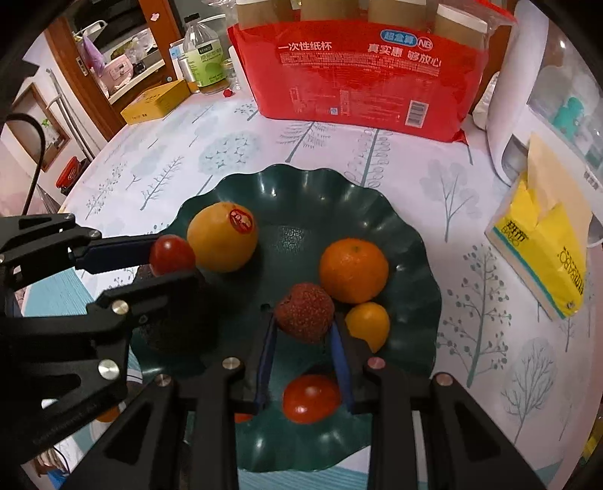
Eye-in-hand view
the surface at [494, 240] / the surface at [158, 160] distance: 44.4 centimetres
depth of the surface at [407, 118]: 21.7 centimetres
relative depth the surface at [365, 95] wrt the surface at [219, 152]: -5.6 centimetres
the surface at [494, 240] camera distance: 16.5 centimetres
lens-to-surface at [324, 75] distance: 19.0 centimetres
